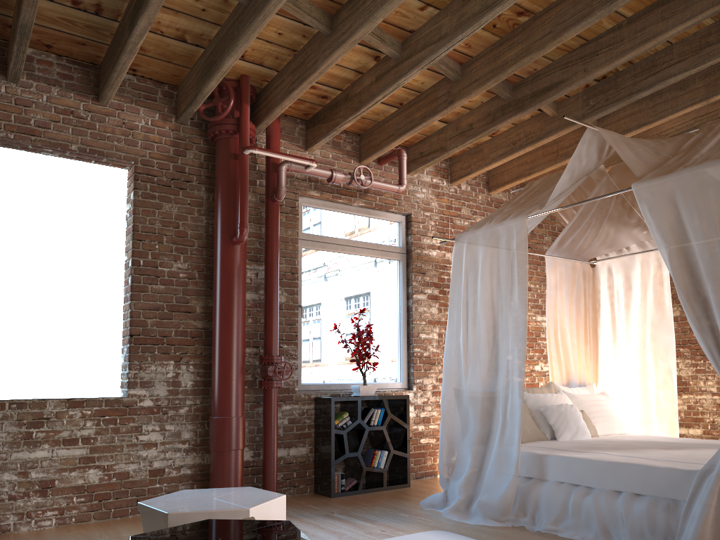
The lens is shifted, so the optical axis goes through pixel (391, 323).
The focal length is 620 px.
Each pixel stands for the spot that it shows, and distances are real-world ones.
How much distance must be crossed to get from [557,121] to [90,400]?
4.49 m

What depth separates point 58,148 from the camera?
4508 mm

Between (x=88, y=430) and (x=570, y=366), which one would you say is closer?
(x=88, y=430)

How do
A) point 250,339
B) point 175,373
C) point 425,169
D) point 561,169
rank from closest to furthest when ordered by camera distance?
point 175,373, point 250,339, point 425,169, point 561,169

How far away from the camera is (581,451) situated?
419 centimetres

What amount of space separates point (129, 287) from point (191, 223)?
712mm

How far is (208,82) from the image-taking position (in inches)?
175

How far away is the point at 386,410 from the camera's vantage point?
5.64 meters

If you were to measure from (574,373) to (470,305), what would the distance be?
162cm

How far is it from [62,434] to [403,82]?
351 centimetres

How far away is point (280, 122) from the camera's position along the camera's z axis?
557 cm

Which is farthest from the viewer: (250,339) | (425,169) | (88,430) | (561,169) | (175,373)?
(561,169)

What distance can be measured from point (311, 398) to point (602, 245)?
295cm

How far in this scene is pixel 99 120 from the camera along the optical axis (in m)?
4.66

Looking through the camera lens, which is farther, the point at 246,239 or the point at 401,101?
the point at 401,101

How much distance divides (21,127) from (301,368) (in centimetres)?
280

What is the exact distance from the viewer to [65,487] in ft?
14.2

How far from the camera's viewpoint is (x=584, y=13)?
12.9 feet

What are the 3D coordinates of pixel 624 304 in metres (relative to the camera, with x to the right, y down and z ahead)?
(2.15, -0.18, 5.72)

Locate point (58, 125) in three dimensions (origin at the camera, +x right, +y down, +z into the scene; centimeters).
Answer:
(-241, -144, 449)

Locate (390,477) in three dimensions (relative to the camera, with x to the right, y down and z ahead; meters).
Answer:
(0.00, 1.47, 5.92)

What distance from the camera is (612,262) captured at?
19.1 ft

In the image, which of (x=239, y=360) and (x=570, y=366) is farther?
(x=570, y=366)
